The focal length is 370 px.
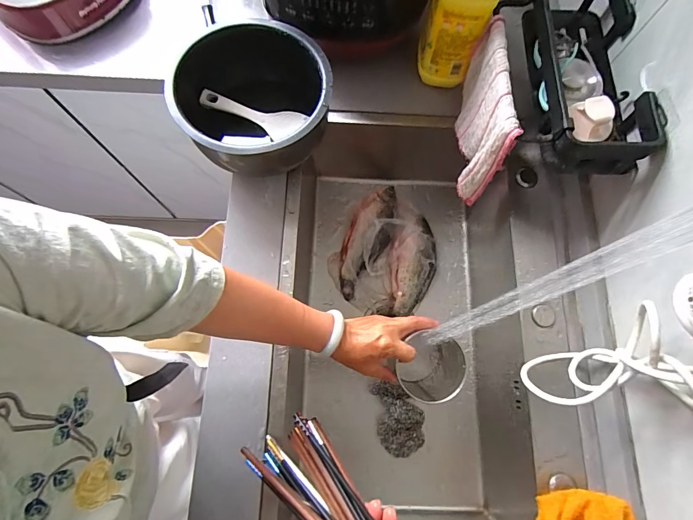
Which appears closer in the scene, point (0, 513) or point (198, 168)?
point (0, 513)

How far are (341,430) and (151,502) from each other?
0.326 metres

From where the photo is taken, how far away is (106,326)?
11.86 inches

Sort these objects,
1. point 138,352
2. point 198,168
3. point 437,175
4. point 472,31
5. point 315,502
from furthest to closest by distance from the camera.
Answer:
point 198,168
point 437,175
point 138,352
point 472,31
point 315,502

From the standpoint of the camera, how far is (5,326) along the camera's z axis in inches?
8.60

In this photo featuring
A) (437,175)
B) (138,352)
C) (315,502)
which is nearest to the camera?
(315,502)

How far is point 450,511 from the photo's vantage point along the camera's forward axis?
65.1cm

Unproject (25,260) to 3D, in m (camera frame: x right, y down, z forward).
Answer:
(-0.203, 0.001, 0.236)

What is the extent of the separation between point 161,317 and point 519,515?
69.8cm

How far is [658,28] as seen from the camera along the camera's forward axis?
0.488 meters

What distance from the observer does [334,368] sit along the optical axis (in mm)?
718

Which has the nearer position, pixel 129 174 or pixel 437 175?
pixel 437 175

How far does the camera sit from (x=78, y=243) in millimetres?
277

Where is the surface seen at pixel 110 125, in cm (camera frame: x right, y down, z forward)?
(-57.0, -32.4, 90.9)

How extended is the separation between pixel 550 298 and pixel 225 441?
1.721 feet

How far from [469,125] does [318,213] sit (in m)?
0.352

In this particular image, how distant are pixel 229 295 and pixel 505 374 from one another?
1.796 ft

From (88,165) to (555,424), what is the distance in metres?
1.252

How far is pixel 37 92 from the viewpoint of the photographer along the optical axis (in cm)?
80.4

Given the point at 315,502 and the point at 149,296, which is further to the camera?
the point at 315,502

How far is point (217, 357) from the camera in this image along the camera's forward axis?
0.537 metres

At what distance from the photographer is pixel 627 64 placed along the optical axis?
1.737 ft

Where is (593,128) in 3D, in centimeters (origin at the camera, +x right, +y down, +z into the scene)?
(31.6, -16.8, 47.5)
